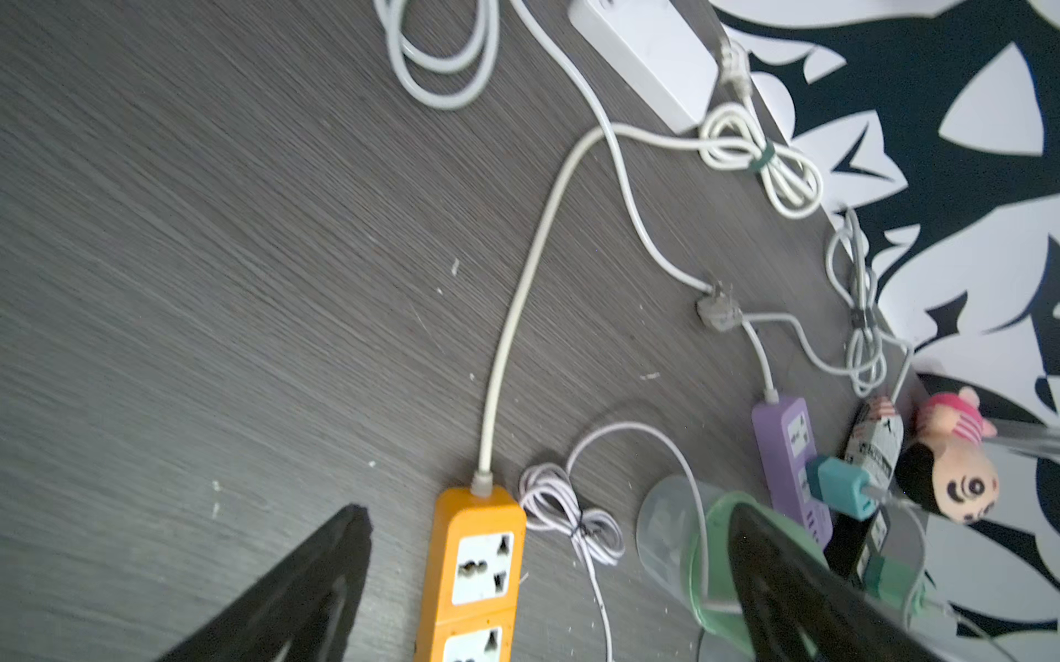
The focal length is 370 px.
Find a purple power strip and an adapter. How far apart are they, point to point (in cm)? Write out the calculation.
Purple power strip: pixel (785, 444), depth ≈ 36.6 cm
Adapter: pixel (480, 527), depth ≈ 21.0 cm
Difference across the image ≈ 27.6 cm
Depth difference = 36.6 − 21.0 = 15.6 cm
Straight-line distance = √(difference across the image² + depth difference²) = √(27.6² + 15.6²) = 31.7 cm
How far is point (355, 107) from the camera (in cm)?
21.1
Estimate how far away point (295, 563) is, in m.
0.073
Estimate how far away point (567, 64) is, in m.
0.263
